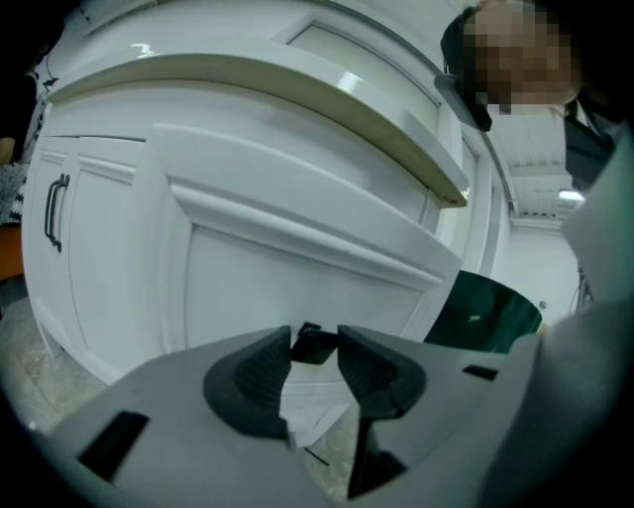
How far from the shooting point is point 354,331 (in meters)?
0.087

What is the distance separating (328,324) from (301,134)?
18.4 cm

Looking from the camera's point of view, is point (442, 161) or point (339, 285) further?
point (442, 161)

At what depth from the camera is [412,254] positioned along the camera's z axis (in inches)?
4.22

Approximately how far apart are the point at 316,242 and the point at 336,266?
2.4 cm

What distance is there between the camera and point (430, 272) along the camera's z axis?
119 mm

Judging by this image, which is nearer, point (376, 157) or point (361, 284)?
point (361, 284)

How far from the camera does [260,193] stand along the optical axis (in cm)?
7.1

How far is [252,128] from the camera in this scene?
11.8 centimetres

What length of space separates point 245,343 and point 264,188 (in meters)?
0.080

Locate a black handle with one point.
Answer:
(53, 210)

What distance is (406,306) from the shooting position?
0.126 meters

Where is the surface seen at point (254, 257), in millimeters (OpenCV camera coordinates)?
(-38, 2, 88)

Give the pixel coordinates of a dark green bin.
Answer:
(489,311)

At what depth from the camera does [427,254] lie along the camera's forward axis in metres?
0.111

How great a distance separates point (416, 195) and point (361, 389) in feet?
0.781

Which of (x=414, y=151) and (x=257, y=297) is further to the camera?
(x=414, y=151)

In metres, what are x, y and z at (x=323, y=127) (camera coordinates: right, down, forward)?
(0.008, -0.140, 0.137)

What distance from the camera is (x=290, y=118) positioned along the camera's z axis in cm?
12.6
